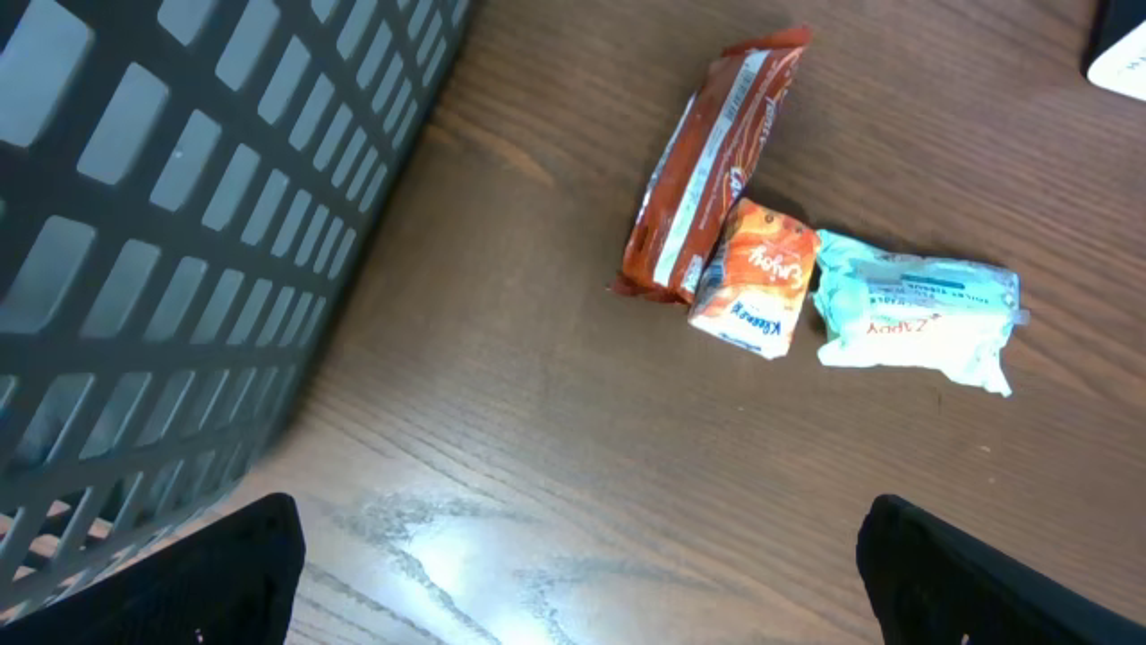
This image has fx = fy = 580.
What gripper opening do I need for the orange packet located at [758, 275]?

53 millimetres

Guess the length of the orange-brown packet located at [706, 167].

161 millimetres

What length does the orange packet located at [758, 275] have?

74 millimetres

